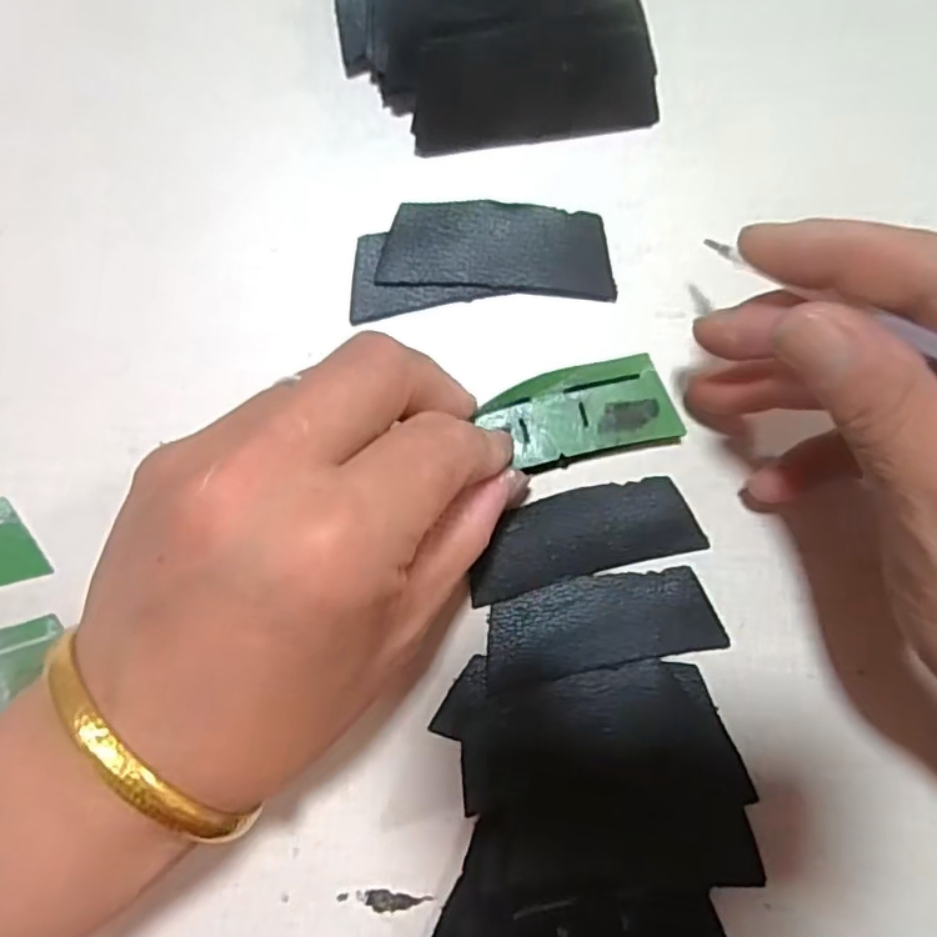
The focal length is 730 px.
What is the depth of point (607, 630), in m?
0.216
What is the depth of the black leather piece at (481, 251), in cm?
22.3
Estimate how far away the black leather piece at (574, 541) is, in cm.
22.1
